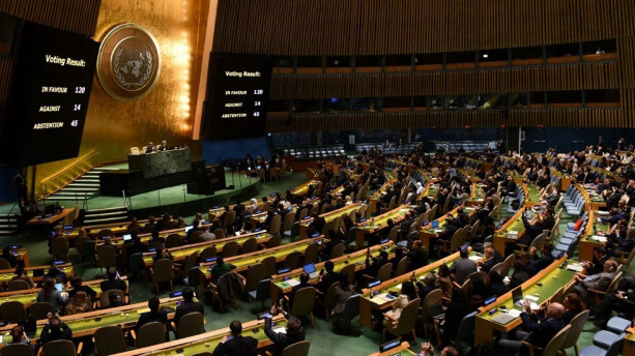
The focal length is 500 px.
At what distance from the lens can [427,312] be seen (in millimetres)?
7883

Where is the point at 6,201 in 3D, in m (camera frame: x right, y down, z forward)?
(-11.61, 0.87, 18.58)

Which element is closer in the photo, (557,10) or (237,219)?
(237,219)

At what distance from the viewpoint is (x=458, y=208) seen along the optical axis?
13.8 meters

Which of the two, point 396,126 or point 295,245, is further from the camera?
point 396,126

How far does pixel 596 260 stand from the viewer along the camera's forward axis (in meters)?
8.99

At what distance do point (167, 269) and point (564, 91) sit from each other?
87.4ft

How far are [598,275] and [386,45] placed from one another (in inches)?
951

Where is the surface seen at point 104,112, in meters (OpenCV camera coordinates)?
(-9.07, -2.80, 21.15)

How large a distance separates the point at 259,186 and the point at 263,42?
9.83 metres

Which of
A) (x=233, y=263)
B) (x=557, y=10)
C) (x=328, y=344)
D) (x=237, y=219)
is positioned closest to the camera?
(x=328, y=344)

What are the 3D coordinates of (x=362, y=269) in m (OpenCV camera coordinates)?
(0.87, 1.79, 9.78)

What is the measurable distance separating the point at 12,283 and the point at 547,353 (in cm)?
871

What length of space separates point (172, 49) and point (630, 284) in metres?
21.2

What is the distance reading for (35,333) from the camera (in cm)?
701

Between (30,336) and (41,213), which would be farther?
(41,213)

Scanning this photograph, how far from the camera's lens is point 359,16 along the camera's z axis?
30100mm

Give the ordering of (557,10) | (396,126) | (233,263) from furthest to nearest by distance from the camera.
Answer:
(396,126), (557,10), (233,263)

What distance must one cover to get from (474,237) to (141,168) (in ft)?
40.8

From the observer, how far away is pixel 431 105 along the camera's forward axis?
32.0 meters

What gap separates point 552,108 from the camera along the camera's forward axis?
28.7m

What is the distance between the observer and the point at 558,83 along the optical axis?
27866 mm

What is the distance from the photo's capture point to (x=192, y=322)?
23.7ft
